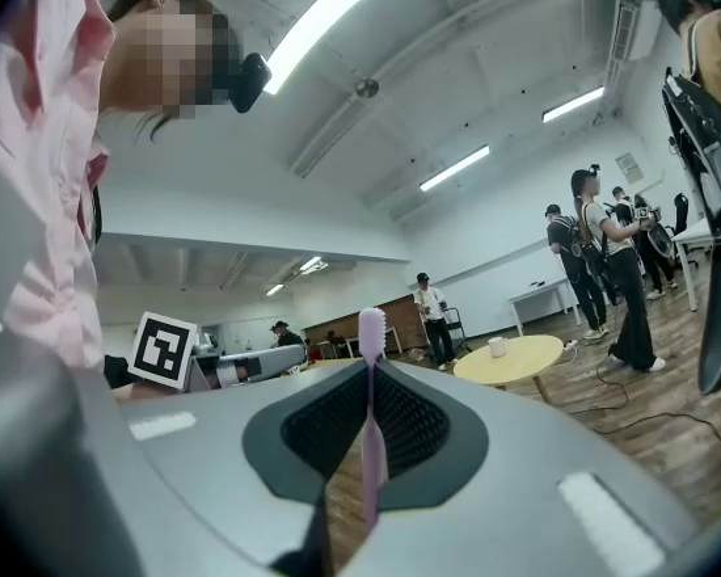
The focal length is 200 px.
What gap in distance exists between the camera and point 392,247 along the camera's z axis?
3.723 metres

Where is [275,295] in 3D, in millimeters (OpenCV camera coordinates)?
(-3109, 298, 7061)

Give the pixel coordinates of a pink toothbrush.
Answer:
[370, 424]

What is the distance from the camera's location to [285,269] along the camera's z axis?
5628 millimetres

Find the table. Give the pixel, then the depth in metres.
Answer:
[525,361], 0.676 metres

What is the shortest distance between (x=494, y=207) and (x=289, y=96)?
3.715 meters

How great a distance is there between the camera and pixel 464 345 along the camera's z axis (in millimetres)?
3408

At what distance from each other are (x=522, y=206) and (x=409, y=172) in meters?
2.178

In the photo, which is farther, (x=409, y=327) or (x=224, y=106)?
(x=409, y=327)

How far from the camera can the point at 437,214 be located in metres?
3.834

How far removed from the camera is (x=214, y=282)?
5.516 metres

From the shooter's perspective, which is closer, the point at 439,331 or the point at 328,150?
the point at 328,150

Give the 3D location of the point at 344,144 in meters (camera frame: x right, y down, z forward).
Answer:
(-0.242, -1.876, 2.213)

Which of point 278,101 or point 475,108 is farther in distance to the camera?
point 475,108

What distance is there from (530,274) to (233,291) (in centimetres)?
802.3

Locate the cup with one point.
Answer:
[498,348]

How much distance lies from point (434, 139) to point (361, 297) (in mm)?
4097

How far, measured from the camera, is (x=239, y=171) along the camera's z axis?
5.947 feet

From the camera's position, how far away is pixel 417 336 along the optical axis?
4427 mm

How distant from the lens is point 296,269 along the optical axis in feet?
16.084
